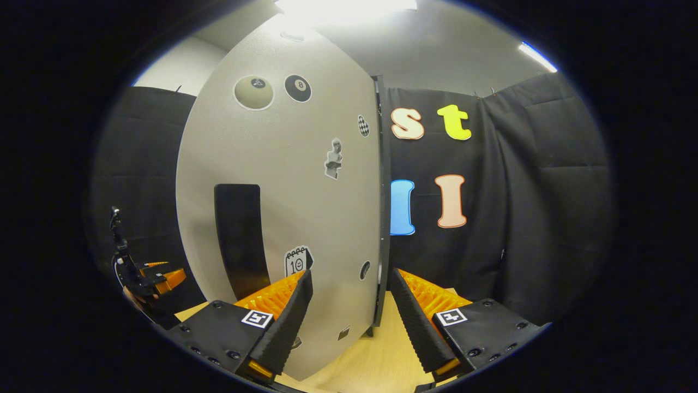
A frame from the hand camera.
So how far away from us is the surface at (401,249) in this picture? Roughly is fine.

816 mm

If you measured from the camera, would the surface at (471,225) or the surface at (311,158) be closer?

the surface at (311,158)

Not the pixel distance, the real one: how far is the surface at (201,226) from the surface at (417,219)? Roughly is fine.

837 mm

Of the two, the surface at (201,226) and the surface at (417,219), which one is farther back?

the surface at (417,219)

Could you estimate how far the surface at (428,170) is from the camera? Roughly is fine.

798 mm

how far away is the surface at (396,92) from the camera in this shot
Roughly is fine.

859 mm

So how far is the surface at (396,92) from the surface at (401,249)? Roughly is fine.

1040 mm

